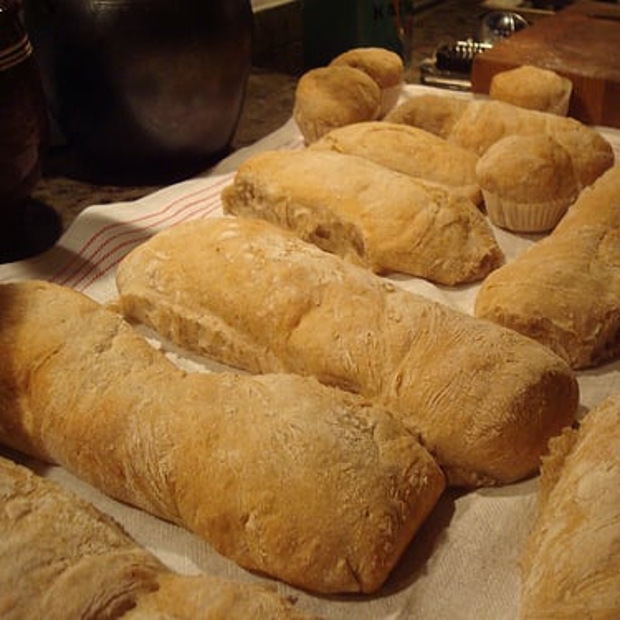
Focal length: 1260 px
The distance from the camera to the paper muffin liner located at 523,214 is eighty-nine centimetres.
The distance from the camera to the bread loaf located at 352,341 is seventy-two centimetres.
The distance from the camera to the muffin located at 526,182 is eighty-seven centimetres.
